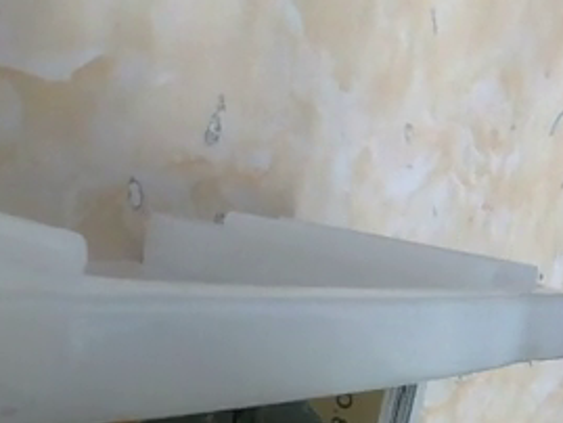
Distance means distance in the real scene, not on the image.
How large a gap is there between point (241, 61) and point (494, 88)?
124mm

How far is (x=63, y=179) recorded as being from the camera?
0.158 metres

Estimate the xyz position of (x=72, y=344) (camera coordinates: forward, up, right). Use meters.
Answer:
(0.072, -0.011, -0.017)

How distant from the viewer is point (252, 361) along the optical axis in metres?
0.093

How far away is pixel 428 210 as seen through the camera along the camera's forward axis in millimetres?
266

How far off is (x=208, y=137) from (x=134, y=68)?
0.083ft

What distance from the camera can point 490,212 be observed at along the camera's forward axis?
302mm

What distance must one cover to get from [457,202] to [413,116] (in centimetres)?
4.1

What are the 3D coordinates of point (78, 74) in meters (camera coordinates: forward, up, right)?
(0.157, 0.024, -0.036)

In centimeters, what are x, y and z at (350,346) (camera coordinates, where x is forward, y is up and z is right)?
(10.3, -1.5, 0.8)

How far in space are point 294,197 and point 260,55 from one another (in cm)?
3.6

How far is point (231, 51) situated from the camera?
18.8 centimetres

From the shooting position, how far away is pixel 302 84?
20.9 centimetres

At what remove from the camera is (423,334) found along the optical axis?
113mm

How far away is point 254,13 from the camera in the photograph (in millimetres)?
192

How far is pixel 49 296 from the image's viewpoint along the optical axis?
7.0 centimetres

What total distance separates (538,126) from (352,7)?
125 mm
